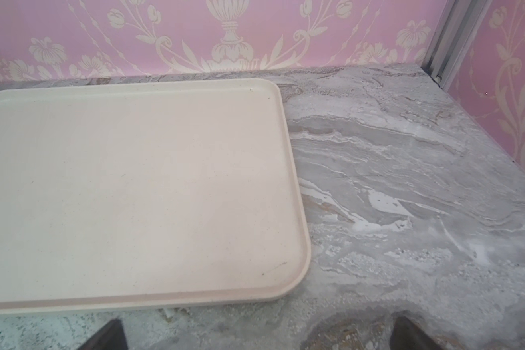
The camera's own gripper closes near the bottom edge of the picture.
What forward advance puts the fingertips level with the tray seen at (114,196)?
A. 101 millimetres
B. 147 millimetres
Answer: B. 147 millimetres
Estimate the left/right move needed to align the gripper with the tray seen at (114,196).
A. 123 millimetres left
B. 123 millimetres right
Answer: A. 123 millimetres left
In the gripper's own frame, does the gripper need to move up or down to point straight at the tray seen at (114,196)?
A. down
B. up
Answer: A. down
